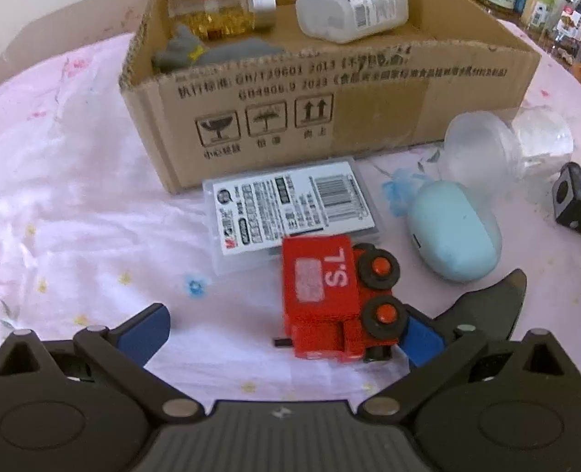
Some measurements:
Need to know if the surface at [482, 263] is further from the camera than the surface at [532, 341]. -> yes
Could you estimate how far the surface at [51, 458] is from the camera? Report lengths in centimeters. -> 3.9 cm
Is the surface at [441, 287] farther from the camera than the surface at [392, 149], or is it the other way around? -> the surface at [392, 149]
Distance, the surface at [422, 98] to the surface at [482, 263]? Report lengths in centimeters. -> 9.6 cm
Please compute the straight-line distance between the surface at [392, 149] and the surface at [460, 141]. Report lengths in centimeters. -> 4.7 cm
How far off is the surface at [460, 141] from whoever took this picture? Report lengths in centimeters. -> 17.9 cm
